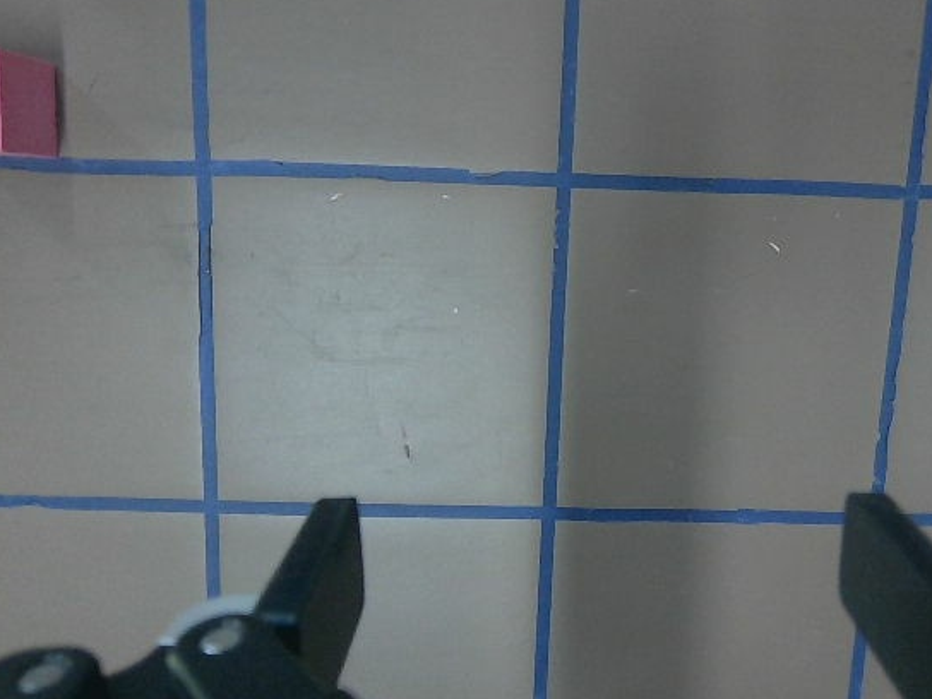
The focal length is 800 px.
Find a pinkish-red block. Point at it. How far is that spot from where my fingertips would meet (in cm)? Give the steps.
Where the fingertips would meet: at (601, 508), depth ~ 15.9 cm
Pinkish-red block: at (16, 98), depth ~ 48.0 cm
Ahead = object depth - fingertip depth = 48.0 - 15.9 = 32.1 cm
Right of the fingertips ~ -32.9 cm
Down from the fingertips ~ -16.8 cm
Total distance = sqrt(ahead**2 + right**2 + down**2) = sqrt(32.1**2 + (-32.9)**2 + (-16.8)**2) = 48.9 cm
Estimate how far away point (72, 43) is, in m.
0.52
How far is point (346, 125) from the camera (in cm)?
53.1
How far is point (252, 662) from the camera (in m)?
0.09
